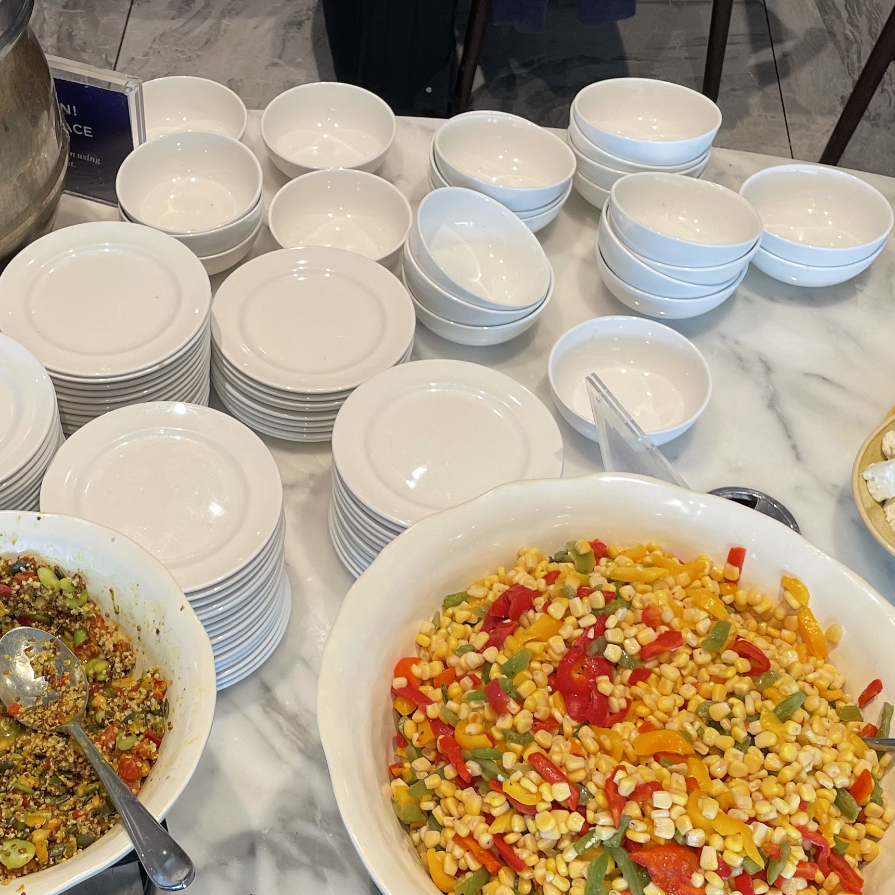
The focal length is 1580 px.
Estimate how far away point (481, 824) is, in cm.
90.5
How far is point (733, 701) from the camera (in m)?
0.948
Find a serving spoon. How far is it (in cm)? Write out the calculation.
Position in the image: (61, 707)
Endpoints: (6, 632), (184, 888)
Span in the image = sqrt((184 - 6)^2 + (888 - 632)^2) = 312 px
Real span: about 19.0 cm
Distance = focal length * real span / span in the image = 1580 * 19.0 / 312 = 96.2 cm
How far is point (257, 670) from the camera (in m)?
1.092
